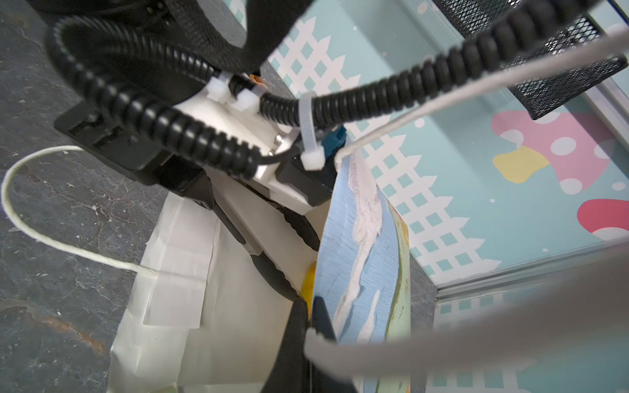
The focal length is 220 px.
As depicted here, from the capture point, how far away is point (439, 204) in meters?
0.553

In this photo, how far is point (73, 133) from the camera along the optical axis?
11.1 centimetres

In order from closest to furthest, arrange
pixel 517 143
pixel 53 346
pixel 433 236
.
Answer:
pixel 53 346 → pixel 517 143 → pixel 433 236

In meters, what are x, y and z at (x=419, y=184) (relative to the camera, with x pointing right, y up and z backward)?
(0.283, 0.009, -0.562)

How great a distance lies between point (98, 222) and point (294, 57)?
575 mm

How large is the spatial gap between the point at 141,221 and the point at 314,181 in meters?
0.256

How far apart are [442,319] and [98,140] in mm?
728

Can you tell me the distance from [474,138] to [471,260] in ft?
0.959

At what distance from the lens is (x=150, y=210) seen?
0.275 meters

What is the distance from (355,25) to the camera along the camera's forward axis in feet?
1.700

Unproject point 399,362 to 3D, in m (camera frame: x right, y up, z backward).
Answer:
(0.032, -0.056, -0.076)

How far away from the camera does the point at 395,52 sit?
1.622 feet

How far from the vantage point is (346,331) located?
0.098 m

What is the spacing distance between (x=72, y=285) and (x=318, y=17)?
650 mm

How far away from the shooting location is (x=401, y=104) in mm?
73

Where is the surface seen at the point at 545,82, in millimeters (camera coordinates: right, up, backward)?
(295, 122, -273)

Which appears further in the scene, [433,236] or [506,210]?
[433,236]

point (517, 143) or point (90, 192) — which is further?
point (517, 143)

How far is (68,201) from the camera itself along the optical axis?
9.15 inches

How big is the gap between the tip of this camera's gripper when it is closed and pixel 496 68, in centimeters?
10.3

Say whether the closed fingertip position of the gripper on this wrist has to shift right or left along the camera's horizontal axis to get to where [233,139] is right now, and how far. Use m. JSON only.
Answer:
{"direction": "left", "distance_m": 0.025}

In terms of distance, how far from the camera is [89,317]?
203 millimetres

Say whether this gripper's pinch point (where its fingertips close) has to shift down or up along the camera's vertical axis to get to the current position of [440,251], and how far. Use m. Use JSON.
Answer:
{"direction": "down", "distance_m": 0.110}

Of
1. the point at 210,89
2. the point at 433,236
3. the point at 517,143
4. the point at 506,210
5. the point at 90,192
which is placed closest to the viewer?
the point at 210,89

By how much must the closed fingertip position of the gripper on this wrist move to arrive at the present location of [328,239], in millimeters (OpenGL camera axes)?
(10, 28, -9)

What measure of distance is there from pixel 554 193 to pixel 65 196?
77.0cm

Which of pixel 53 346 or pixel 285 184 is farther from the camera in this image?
pixel 53 346
